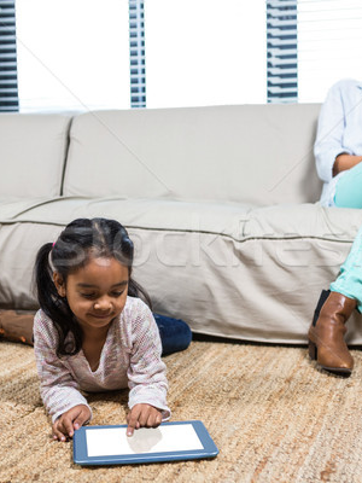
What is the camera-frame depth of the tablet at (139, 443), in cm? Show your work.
Edges: (72, 447), (212, 439)
True size across the line of sight ≈ 19.4 cm
Size in pixels = √((212 - 72)² + (447 - 439)²) = 140 px
Focal length ≈ 580 px
Depth = focal length · true size / size in pixels = 580 · 19.4 / 140 = 80.4 cm
